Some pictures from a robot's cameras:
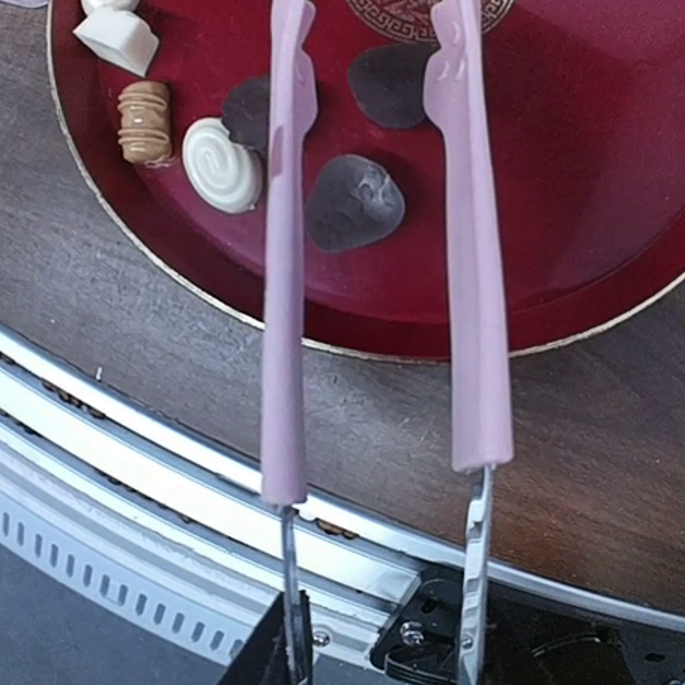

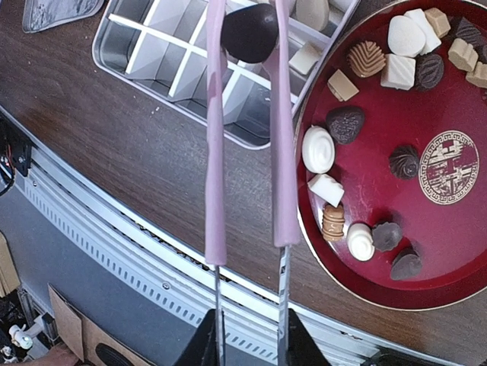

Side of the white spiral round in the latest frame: right.
